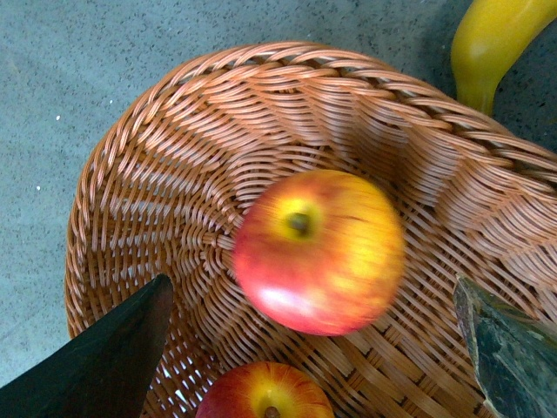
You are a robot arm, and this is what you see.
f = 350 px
Aligning the fingers with the red apple at 259,389, as seen in the wrist camera, takes a vertical move of 8.9 centimeters down.
As far as I can tell, the red apple at 259,389 is 16.9 centimeters from the camera.
For the fingers to line up with the red apple at 259,389, the hand should shift 1.8 centimeters to the left.
